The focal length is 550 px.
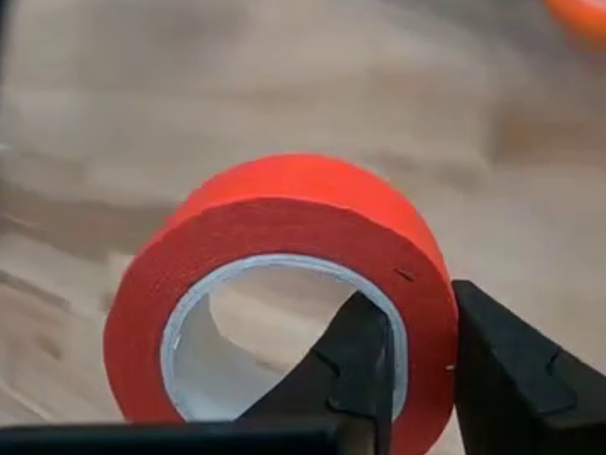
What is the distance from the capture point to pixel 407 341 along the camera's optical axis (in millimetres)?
91

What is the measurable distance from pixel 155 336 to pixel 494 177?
167mm

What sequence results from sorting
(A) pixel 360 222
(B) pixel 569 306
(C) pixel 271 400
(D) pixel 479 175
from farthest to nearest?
(D) pixel 479 175 > (B) pixel 569 306 > (A) pixel 360 222 > (C) pixel 271 400

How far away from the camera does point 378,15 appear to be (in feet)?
0.87

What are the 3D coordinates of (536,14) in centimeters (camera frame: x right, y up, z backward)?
(9.7, 8.9, -21.3)

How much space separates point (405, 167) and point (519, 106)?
58 millimetres

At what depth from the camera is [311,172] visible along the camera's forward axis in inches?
3.89

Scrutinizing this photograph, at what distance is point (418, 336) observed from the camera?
90 mm

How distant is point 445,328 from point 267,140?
0.754 ft

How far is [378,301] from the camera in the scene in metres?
0.09

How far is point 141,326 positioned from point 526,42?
0.19 meters

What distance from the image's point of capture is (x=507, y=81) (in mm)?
220

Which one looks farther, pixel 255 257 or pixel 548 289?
pixel 548 289

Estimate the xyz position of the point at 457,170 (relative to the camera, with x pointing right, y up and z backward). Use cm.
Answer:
(6.8, 2.5, -23.2)

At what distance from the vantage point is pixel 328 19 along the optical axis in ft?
0.93

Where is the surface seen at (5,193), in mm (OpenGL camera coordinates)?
(-248, 29, -493)

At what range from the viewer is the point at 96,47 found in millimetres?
424

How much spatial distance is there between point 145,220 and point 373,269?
0.30m

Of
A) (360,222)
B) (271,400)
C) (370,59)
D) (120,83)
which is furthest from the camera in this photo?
(120,83)

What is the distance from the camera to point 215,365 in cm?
11.5

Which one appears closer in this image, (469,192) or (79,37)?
(469,192)

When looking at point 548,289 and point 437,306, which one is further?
point 548,289

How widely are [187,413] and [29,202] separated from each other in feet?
1.37
